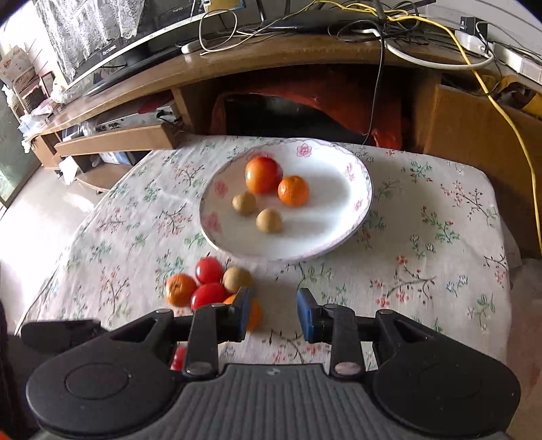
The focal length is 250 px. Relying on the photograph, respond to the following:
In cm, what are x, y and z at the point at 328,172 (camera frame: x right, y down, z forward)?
(6.6, -7.5, 28.6)

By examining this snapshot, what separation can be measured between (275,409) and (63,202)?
203.5 centimetres

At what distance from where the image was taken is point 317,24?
0.305m

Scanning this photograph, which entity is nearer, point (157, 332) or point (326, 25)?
point (157, 332)

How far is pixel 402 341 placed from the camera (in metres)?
0.065

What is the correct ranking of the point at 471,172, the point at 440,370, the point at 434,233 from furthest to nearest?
the point at 471,172 → the point at 434,233 → the point at 440,370

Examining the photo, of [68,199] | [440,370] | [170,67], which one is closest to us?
[440,370]

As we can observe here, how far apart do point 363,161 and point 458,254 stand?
0.548 ft

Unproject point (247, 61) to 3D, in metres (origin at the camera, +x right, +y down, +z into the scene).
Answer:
(-0.034, -0.239, 0.284)

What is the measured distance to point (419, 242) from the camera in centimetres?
21.7

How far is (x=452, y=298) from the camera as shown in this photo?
0.175 m

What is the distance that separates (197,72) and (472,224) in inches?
16.21

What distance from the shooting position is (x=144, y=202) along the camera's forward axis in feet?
1.127

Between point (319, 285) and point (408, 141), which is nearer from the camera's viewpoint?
point (319, 285)

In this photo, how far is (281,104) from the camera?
416mm

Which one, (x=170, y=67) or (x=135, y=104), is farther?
(x=135, y=104)

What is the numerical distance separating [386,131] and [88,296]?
1.738ft

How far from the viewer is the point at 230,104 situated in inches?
16.66

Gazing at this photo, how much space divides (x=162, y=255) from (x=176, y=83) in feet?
0.882

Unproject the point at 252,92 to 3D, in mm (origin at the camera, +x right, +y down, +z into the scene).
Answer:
(-36, -256, 399)

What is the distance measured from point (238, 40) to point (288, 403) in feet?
1.861

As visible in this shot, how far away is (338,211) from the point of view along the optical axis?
25.3 centimetres

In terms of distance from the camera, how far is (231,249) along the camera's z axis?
0.237 m
